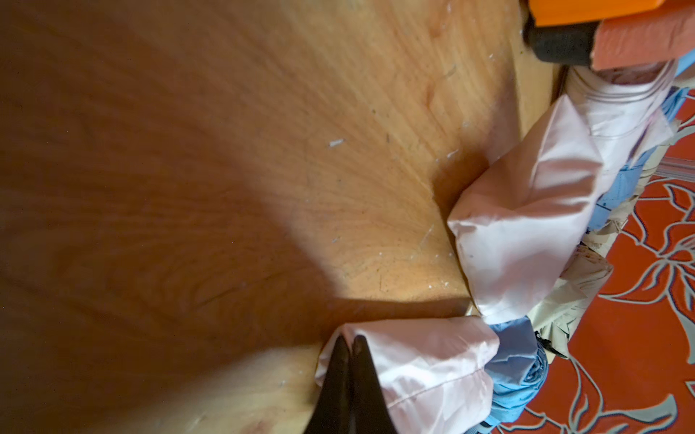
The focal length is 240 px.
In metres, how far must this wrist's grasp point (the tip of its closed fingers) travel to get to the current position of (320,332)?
0.014

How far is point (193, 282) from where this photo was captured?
0.062 meters

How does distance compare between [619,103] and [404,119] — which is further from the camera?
[619,103]

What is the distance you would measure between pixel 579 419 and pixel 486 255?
80.7cm

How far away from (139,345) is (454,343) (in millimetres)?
143

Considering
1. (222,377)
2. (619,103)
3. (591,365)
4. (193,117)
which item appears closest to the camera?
(193,117)

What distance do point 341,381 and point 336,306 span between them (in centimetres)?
3.1

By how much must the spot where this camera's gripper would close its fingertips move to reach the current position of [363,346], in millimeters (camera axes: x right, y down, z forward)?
(4, -6, -10)

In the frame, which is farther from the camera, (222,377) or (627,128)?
(627,128)

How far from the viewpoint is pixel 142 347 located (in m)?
0.060

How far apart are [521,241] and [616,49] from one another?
0.075m

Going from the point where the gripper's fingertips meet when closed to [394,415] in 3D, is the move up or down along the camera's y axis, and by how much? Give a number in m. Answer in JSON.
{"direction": "down", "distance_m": 0.038}

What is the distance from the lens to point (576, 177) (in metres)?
0.097

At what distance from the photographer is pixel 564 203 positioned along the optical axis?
0.311 feet

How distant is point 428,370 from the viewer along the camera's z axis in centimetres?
12.2

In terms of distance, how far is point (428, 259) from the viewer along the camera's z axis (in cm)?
13.4

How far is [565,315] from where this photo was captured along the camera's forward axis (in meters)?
0.367

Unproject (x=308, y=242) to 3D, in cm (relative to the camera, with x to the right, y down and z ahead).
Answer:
(-1.4, 1.0, 8.0)

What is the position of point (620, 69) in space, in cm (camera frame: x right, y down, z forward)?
(15.4, -7.6, 13.9)

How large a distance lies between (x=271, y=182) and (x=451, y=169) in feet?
0.289

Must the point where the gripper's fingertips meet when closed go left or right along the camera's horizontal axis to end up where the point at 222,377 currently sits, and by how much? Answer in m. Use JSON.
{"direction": "left", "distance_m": 0.041}

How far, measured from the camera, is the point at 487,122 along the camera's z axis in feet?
0.402

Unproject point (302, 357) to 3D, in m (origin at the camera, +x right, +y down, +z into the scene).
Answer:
(-0.020, 0.055, 0.097)

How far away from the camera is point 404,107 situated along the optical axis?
87 millimetres

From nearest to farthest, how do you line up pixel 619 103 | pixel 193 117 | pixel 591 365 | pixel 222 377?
pixel 193 117
pixel 222 377
pixel 619 103
pixel 591 365

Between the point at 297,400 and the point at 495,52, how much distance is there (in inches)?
6.52

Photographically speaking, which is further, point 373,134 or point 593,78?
point 593,78
